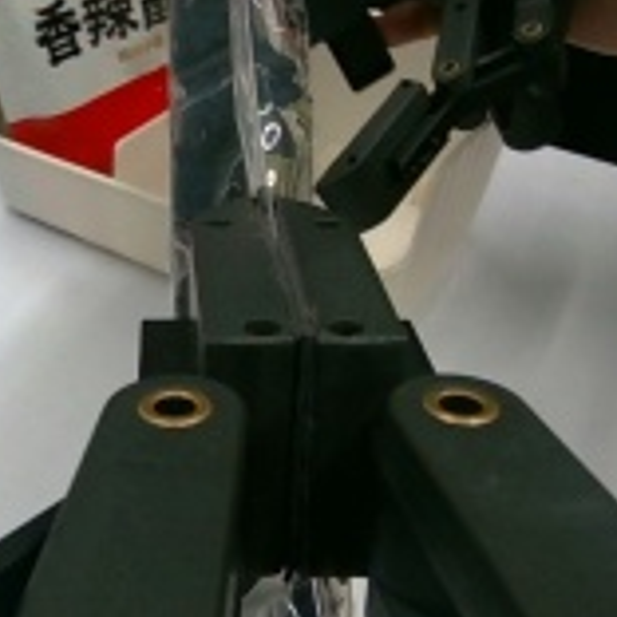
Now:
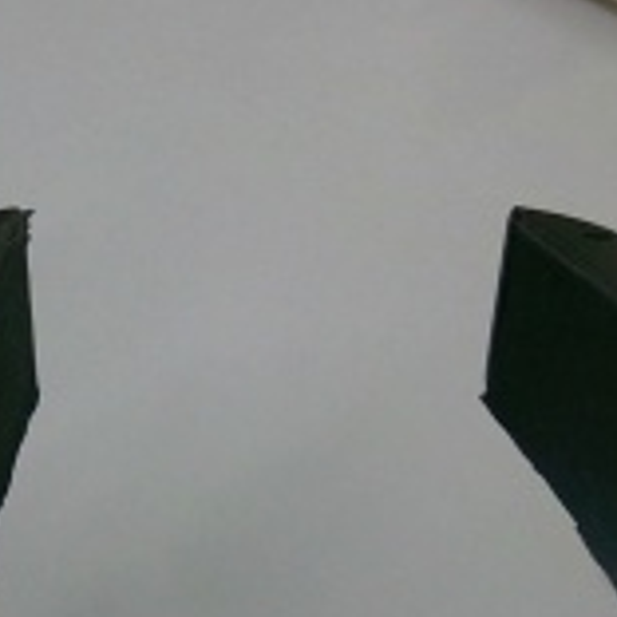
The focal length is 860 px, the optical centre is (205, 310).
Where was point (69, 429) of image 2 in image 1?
out of view
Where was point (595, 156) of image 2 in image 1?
hidden
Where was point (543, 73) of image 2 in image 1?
[92, 393]
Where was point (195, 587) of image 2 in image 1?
out of view
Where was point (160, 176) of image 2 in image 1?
out of view
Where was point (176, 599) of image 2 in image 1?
out of view
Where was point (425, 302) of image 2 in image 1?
out of view
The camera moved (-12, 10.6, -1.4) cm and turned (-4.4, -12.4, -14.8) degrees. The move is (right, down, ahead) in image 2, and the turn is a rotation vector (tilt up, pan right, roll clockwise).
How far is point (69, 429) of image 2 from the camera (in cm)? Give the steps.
Match in image 1: out of view, so can't triangulate
Depth ≈ 22.7 cm
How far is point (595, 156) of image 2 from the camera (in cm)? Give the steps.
Match in image 1: hidden, so can't triangulate
Depth ≈ 32.8 cm
